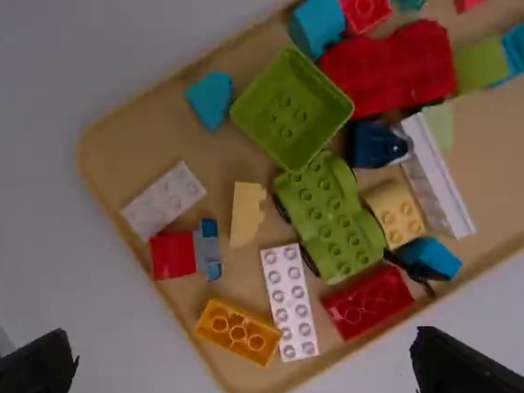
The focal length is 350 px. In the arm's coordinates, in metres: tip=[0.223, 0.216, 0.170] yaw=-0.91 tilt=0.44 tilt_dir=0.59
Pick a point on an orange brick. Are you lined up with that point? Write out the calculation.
Orange brick: pixel (238, 332)
Where the gripper would land: (235, 258)
Error right in the image: about 0.002 m
Error up in the image: about -0.056 m
Image right, in the arm's axes = (cos(yaw), sin(yaw)) = (cos(-0.91), sin(-0.91)) = (0.614, -0.790)
Image up, in the arm's axes = (-sin(yaw), cos(yaw)) = (0.790, 0.614)
Move = error right * image right + error up * image up = 0.002 * (0.614, -0.790) + (-0.056) * (0.790, 0.614) = (-0.043, -0.036) m
New position = tip + move = (0.223, 0.216) + (-0.043, -0.036) = (0.180, 0.180) m
Length of the move = sqrt((-0.043)^2 + (-0.036)^2) = 0.056 m
Lined up (within 0.02 m)? 0.056 >= 0.02, so no
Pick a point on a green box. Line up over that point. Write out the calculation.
Green box: pixel (291, 110)
Where the gripper would land: (235, 258)
Error right in the image: about 0.041 m
Error up in the image: about 0.114 m
Image right, in the arm's axes = (cos(yaw), sin(yaw)) = (cos(-0.91), sin(-0.91)) = (0.614, -0.790)
Image up, in the arm's axes = (-sin(yaw), cos(yaw)) = (0.790, 0.614)
Move = error right * image right + error up * image up = 0.041 * (0.614, -0.790) + 0.114 * (0.790, 0.614) = (0.115, 0.038) m
New position = tip + move = (0.223, 0.216) + (0.115, 0.038) = (0.338, 0.254) m
Length of the move = sqrt(0.115^2 + 0.038^2) = 0.121 m
Lined up already (within 0.02 m)? 0.121 >= 0.02, so no
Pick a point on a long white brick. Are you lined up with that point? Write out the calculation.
Long white brick: pixel (289, 303)
Where the gripper would land: (235, 258)
Error right in the image: about 0.044 m
Error up in the image: about -0.035 m
Image right, in the arm's axes = (cos(yaw), sin(yaw)) = (cos(-0.91), sin(-0.91)) = (0.614, -0.790)
Image up, in the arm's axes = (-sin(yaw), cos(yaw)) = (0.790, 0.614)
Move = error right * image right + error up * image up = 0.044 * (0.614, -0.790) + (-0.035) * (0.790, 0.614) = (-0.001, -0.056) m
New position = tip + move = (0.223, 0.216) + (-0.001, -0.056) = (0.222, 0.160) m
Length of the move = sqrt((-0.001)^2 + (-0.056)^2) = 0.056 m
Lined up (within 0.02 m)? 0.056 >= 0.02, so no
